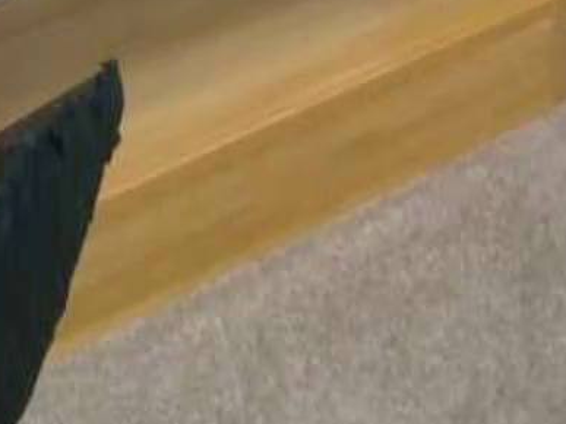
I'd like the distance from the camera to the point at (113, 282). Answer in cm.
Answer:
about 56.2 centimeters
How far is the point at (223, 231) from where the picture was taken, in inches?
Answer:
about 22.7 inches
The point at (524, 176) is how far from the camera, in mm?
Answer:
about 594 millimeters
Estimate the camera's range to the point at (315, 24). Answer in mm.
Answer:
about 643 millimeters
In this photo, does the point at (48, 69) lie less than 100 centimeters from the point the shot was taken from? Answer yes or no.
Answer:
yes
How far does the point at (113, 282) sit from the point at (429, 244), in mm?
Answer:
about 245 millimeters
